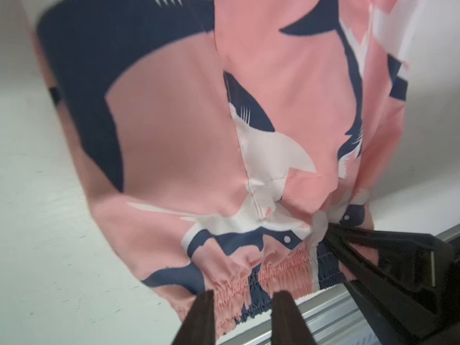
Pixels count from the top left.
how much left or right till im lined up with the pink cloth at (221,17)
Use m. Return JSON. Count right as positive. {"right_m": -0.013}
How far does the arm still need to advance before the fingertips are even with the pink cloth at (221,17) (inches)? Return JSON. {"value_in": 3.8}
